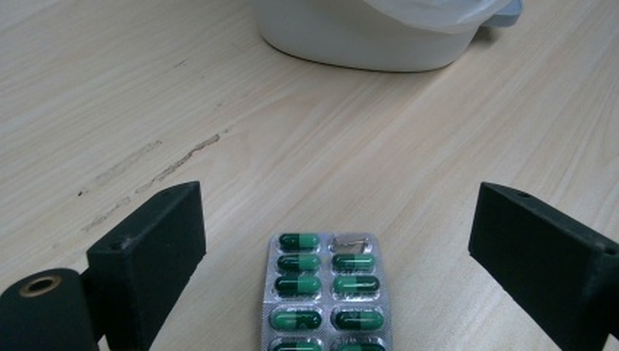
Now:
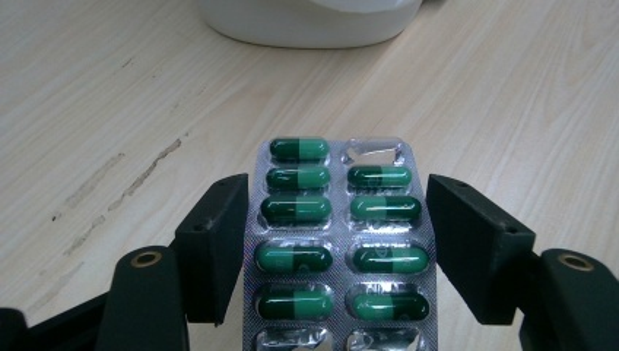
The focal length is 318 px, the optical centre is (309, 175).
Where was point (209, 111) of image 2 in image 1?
[251, 113]
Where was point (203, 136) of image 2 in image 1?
[242, 134]
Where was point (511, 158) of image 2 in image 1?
[567, 192]
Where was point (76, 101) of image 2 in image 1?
[126, 91]
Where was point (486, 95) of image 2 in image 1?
[536, 128]
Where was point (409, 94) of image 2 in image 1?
[455, 119]
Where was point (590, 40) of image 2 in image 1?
out of view
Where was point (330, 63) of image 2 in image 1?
[376, 83]
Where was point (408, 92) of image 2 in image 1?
[453, 117]
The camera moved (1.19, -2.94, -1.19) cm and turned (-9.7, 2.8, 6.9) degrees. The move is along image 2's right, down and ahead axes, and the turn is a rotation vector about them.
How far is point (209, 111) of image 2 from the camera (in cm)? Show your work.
Same point in image 1: (251, 113)
Lens distortion: small
With the camera's turn undone = (251, 113) rotated by (9.7, -2.8, -6.9) degrees = (221, 63)
Parallax in y = 63 - 111 = -48 px
Pixels from centre = 63 - 175 = -112 px
Depth = (focal length * move down - pixels from centre * move ahead) / parallax = (318 * (-2.94) - (-112) * (-1.19)) / (-48) = (-934.92 - 133.28) / (-48) = -1068.2 / (-48) = 22.3 cm
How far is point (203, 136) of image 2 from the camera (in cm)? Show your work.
Same point in image 1: (242, 134)
Lens distortion: small
With the camera's turn undone = (242, 134) rotated by (9.7, -2.8, -6.9) degrees = (215, 87)
Parallax in y = 87 - 136 = -49 px
Pixels from centre = 87 - 175 = -88 px
Depth = (focal length * move down - pixels from centre * move ahead) / parallax = (318 * (-2.94) - (-88) * (-1.19)) / (-49) = (-934.92 - 104.72) / (-49) = -1039.64 / (-49) = 21.2 cm
